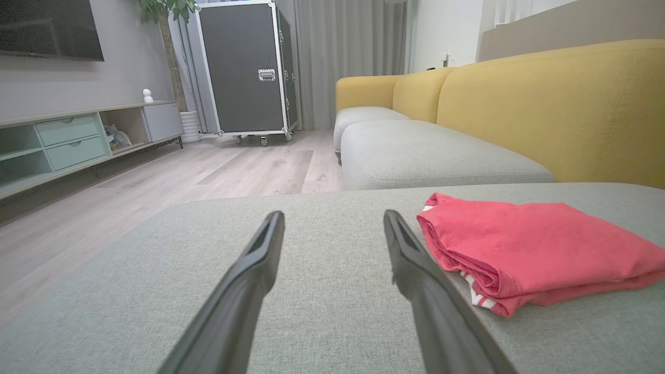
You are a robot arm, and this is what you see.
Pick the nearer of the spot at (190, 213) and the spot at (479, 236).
the spot at (479, 236)
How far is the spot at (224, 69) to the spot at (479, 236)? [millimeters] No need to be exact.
about 2727 millimeters
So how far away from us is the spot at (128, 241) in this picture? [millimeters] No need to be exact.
about 367 millimeters
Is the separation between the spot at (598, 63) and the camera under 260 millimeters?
no
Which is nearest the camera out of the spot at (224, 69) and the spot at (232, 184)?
the spot at (232, 184)
